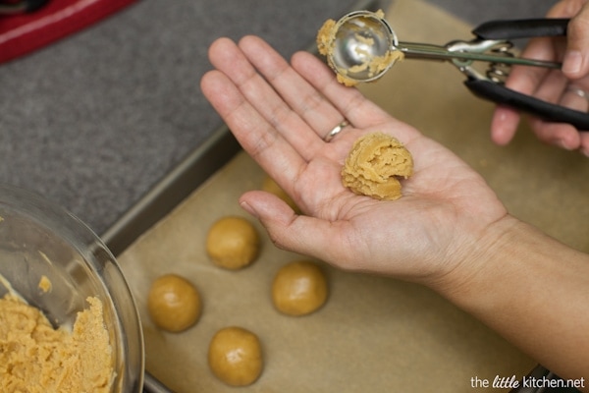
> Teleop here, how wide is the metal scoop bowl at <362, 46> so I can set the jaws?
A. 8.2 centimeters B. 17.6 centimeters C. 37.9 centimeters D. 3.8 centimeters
D
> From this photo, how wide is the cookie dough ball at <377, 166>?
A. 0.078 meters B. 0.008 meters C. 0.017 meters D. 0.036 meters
D
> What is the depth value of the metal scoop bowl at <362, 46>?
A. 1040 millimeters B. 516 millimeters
B
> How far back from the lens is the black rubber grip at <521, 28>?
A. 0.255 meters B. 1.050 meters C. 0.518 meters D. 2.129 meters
C
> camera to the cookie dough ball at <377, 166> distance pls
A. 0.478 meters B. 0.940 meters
A
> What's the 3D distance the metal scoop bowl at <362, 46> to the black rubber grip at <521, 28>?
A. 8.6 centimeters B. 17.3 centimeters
A
